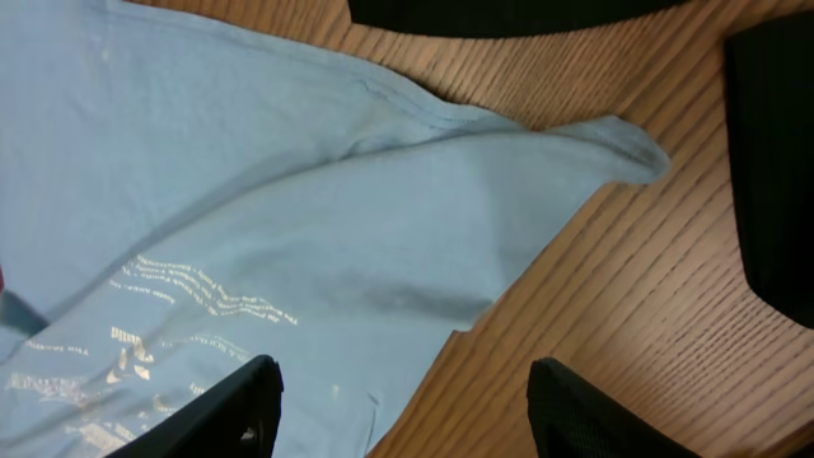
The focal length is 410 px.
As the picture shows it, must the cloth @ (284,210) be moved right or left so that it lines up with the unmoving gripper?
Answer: right
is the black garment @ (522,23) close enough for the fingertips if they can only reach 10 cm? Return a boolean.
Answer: false
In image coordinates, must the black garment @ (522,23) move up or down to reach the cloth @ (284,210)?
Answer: down
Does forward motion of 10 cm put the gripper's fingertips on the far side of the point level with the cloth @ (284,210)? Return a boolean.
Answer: false
